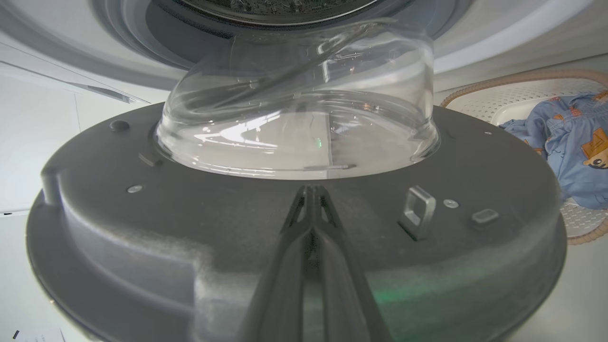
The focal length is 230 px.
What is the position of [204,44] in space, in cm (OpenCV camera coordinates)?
(-12.3, -17.8, 28.8)

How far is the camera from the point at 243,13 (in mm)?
289

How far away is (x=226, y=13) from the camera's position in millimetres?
282

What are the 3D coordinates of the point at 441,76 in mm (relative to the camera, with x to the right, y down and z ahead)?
(201, -160, 331)

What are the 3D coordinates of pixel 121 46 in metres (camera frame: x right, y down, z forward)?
(-0.169, -0.132, 0.212)

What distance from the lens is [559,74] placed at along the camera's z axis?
25.1 centimetres

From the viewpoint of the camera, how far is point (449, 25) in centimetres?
20.9

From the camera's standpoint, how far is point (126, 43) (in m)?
0.21

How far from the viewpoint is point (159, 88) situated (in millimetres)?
306

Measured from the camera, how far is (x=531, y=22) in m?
0.18

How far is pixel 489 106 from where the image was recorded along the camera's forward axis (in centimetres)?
34.6

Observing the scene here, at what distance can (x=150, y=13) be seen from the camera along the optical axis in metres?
0.20

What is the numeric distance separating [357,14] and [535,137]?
0.33 meters

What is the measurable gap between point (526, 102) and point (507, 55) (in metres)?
0.10

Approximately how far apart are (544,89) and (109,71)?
0.50 meters

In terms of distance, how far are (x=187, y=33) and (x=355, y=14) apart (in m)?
0.21

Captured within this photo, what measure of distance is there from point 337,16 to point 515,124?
0.34m
